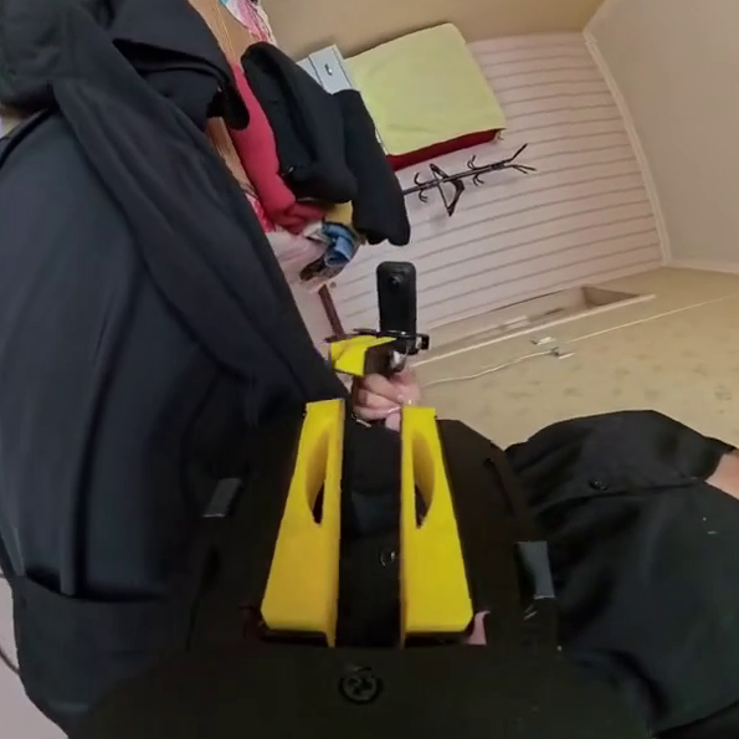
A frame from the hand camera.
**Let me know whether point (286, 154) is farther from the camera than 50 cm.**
Yes

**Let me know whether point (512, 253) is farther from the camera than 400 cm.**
No

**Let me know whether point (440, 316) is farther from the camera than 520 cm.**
No

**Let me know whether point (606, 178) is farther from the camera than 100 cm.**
Yes

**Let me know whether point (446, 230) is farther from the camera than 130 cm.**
Yes

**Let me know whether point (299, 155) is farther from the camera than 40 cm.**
Yes

